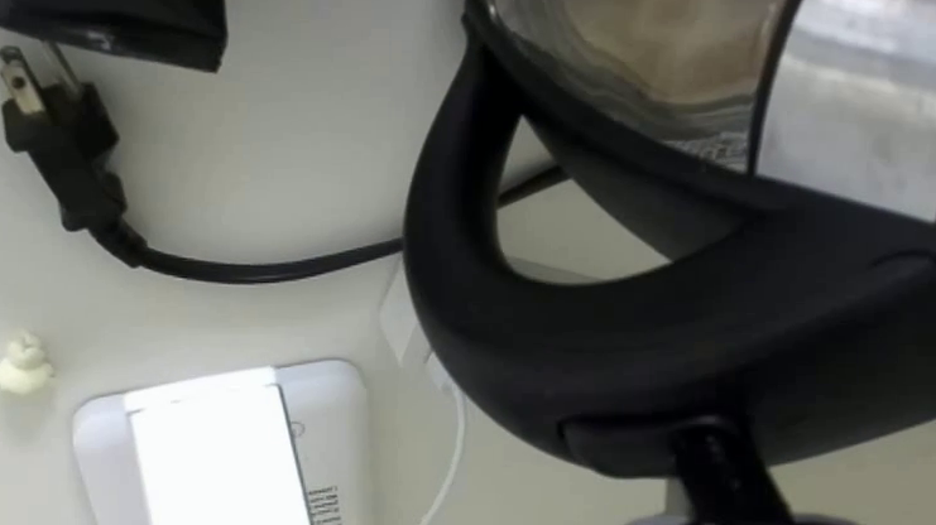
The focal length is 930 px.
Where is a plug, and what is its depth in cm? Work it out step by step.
Pixel: (58, 124)
Edge pixels: (22, 53), (117, 256)
Size in the image = sqrt((117 - 22)^2 + (256 - 53)^2) = 224 px
Real size: about 6.4 cm
Depth = focal length * real size / size in the image = 930 * 6.4 / 224 = 26.6 cm
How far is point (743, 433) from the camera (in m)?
0.165
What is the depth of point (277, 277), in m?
0.330
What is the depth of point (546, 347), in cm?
17.7
